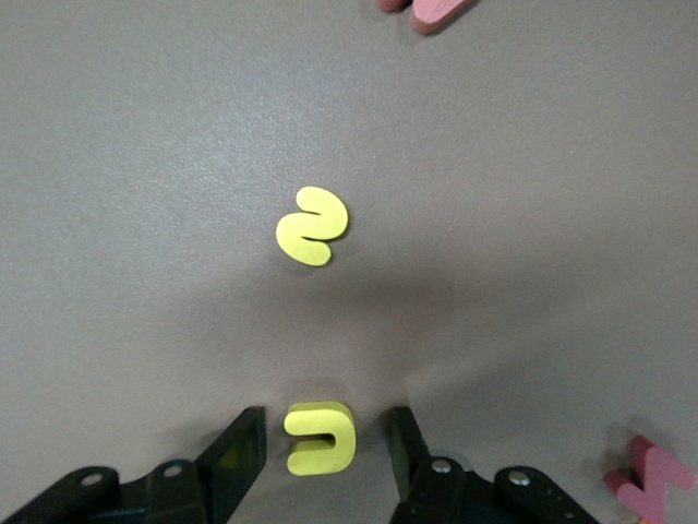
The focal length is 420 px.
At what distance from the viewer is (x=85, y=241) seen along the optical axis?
143mm

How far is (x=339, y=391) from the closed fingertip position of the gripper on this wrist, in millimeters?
23

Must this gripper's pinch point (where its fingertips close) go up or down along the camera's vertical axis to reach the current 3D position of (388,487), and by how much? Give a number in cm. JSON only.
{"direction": "down", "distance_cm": 1.9}

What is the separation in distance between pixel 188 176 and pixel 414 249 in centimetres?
8.1

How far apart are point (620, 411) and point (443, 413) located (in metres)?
0.067

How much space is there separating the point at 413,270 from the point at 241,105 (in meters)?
0.081

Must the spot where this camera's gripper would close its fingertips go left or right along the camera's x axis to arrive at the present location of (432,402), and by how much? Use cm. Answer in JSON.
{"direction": "right", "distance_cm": 3.9}

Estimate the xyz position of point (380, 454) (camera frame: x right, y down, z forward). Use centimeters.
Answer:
(1.0, 6.9, 15.4)

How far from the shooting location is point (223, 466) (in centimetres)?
11.9

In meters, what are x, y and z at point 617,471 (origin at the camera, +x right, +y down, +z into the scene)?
(0.100, 0.077, 0.158)

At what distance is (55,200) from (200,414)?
0.089 m

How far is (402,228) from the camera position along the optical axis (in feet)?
0.481

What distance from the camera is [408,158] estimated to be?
0.145 metres

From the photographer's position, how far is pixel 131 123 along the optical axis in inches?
5.53

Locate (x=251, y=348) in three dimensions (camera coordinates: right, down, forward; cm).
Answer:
(-3.6, 2.9, 14.9)

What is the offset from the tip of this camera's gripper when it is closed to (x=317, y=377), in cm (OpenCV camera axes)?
(-0.2, -2.3, -1.4)

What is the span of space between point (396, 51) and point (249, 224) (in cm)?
7.6

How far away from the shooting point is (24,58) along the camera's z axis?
0.137 m

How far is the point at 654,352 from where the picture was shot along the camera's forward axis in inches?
6.08

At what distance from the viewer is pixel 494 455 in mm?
155

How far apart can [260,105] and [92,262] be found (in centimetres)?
7.9

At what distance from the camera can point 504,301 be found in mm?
150
